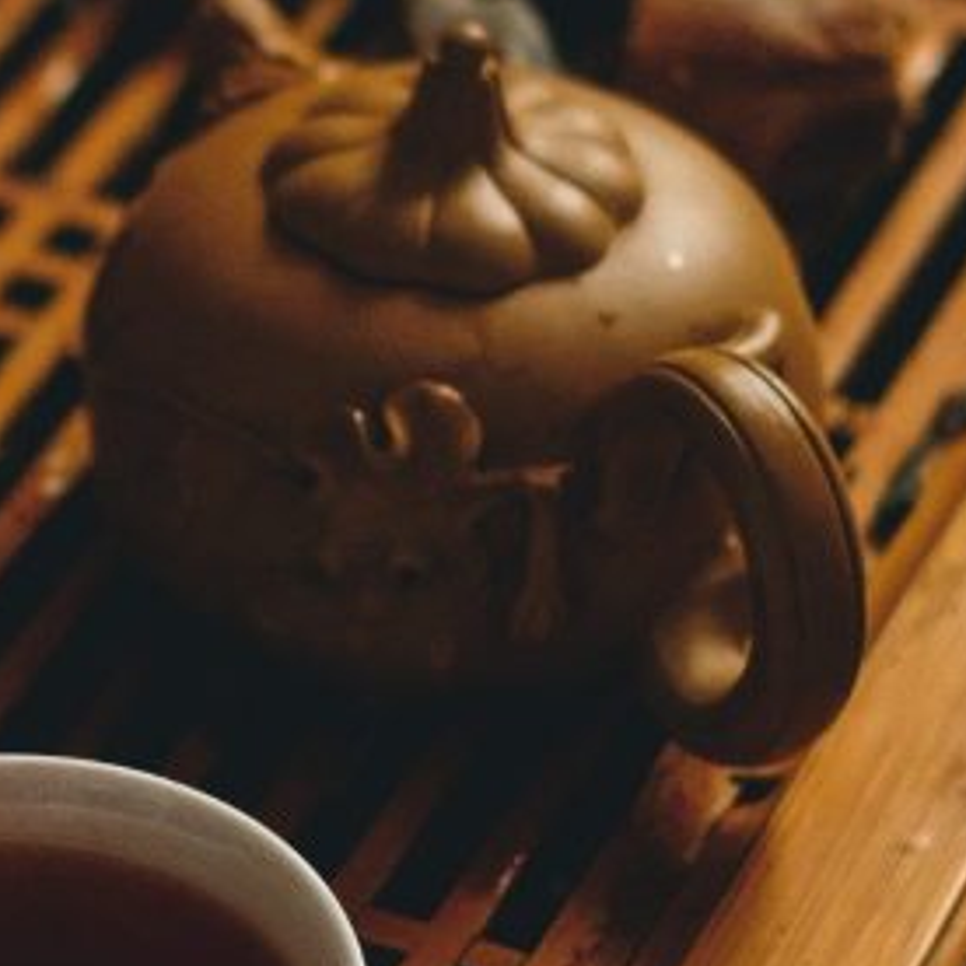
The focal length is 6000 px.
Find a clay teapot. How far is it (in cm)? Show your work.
Location: (477, 390)
Edge pixels: (155, 180), (862, 642)
Size in the image = √((862 − 155)² + (642 − 180)²) = 845 px
Actual size ≈ 9.3 cm
Distance = focal length × actual size ÷ size in the image = 6000 × 9.3 ÷ 845 = 66.0 cm
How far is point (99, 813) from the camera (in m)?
0.63
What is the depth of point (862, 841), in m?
0.66
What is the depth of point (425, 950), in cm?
65.9
